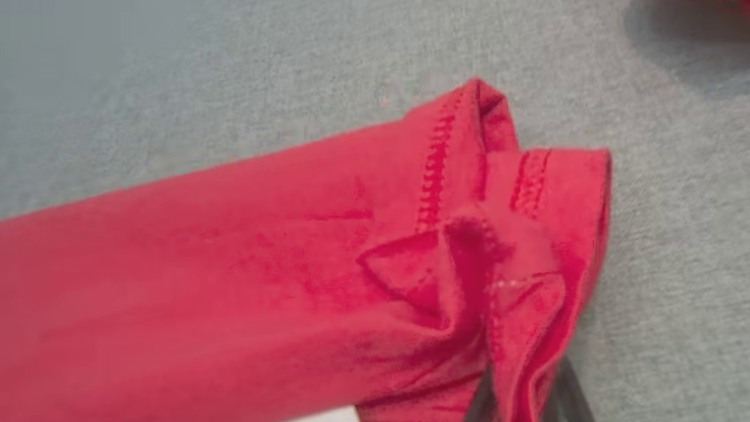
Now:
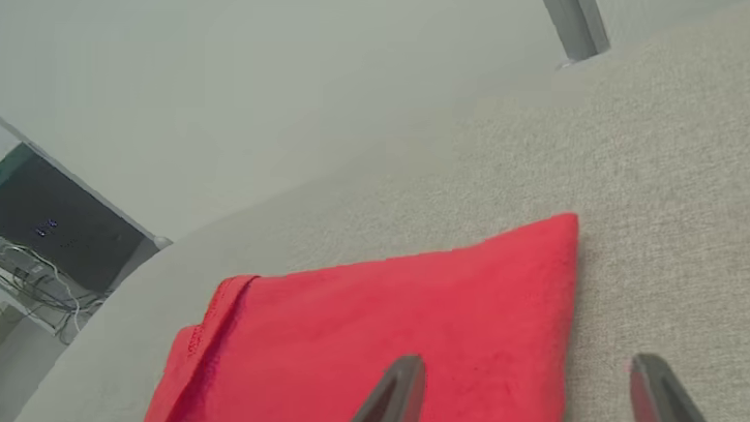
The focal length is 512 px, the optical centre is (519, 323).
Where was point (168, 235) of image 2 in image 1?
out of view
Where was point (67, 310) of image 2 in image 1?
out of view
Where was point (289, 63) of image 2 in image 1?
out of view
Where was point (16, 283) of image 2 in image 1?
out of view
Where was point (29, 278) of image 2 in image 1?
out of view
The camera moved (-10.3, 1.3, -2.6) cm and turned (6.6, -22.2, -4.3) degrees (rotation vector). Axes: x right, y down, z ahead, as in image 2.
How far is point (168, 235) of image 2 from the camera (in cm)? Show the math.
In image 1: out of view, so can't triangulate
Estimated depth: about 110.2 cm
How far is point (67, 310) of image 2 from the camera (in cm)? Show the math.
In image 1: out of view, so can't triangulate
Estimated depth: about 162.4 cm
